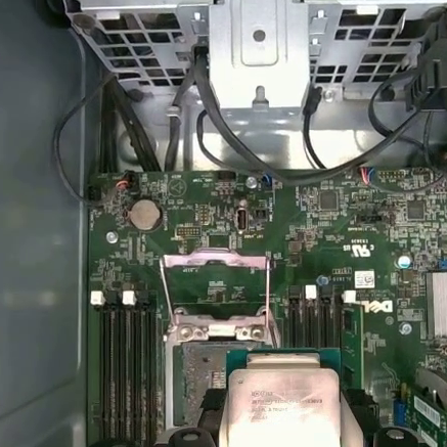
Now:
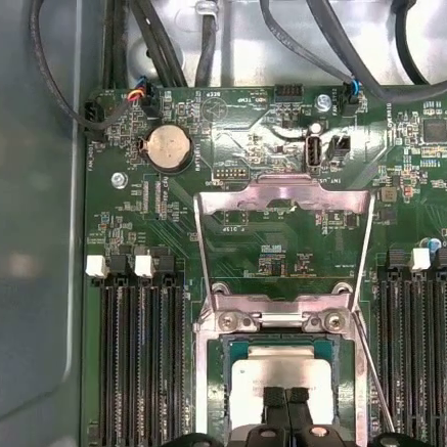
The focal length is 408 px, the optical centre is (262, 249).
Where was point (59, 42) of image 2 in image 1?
[70, 148]
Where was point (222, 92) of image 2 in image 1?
[182, 175]
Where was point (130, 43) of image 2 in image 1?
[119, 134]
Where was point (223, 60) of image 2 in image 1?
[184, 147]
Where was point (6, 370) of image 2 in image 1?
[43, 367]
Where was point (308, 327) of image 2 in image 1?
[239, 337]
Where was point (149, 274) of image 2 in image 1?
[132, 303]
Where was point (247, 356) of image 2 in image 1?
[199, 356]
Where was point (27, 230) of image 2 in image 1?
[53, 278]
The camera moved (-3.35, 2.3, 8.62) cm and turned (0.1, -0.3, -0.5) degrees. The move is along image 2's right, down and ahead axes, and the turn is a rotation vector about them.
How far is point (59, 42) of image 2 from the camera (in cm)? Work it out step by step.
In image 1: (70, 148)
Lens distortion: small
Without the rotation = (70, 148) rotated by (-0.1, 0.3, 0.5) degrees = (74, 147)
Shift in y = 147 − 42 = 105 px
Pixels from centre = 147 − 249 = -102 px
Depth = (focal length × move down − pixels from centre × move ahead) / shift = (408 × 2.3 − (-102) × 8.62) / 105 = (938.4 − (-879.24)) / 105 = 1817.64 / 105 = 17.3 cm
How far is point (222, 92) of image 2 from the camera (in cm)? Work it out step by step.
In image 1: (182, 175)
Lens distortion: small
Without the rotation = (182, 175) rotated by (-0.1, 0.3, 0.5) degrees = (185, 175)
Shift in y = 175 − 92 = 83 px
Pixels from centre = 175 − 249 = -74 px
Depth = (focal length × move down − pixels from centre × move ahead) / shift = (408 × 2.3 − (-74) × 8.62) / 83 = (938.4 − (-637.88)) / 83 = 1576.28 / 83 = 19.0 cm
